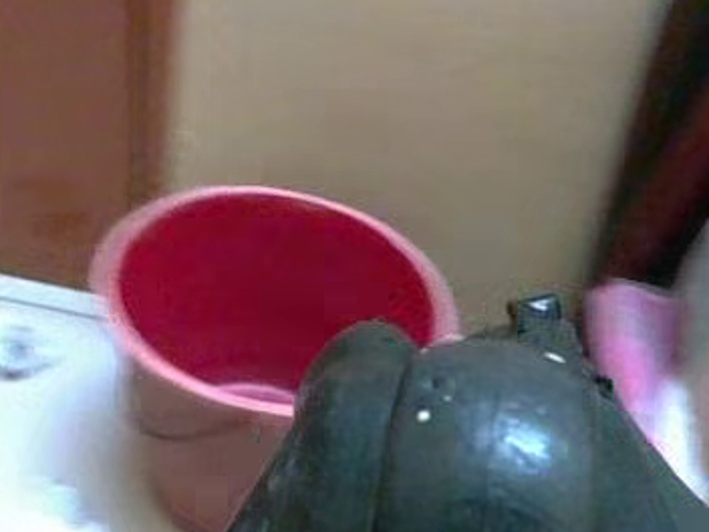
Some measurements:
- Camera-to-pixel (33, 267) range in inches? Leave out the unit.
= 40.2
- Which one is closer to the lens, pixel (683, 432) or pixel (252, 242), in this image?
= pixel (683, 432)
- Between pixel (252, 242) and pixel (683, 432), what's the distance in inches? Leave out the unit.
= 18.1
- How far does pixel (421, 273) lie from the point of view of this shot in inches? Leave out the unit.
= 30.0
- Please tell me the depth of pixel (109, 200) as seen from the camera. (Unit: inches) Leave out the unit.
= 36.8
